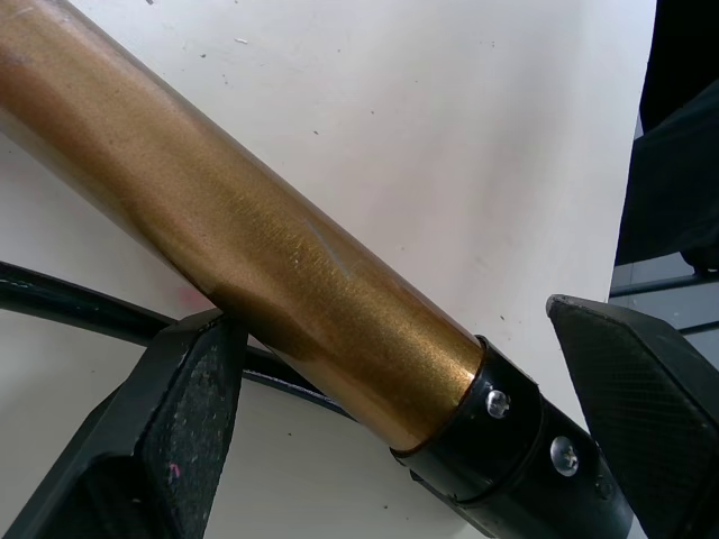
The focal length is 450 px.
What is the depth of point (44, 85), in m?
0.076
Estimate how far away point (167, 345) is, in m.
0.070
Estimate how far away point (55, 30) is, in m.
0.079
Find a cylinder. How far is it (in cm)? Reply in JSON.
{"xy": [83, 106], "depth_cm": 7.7}
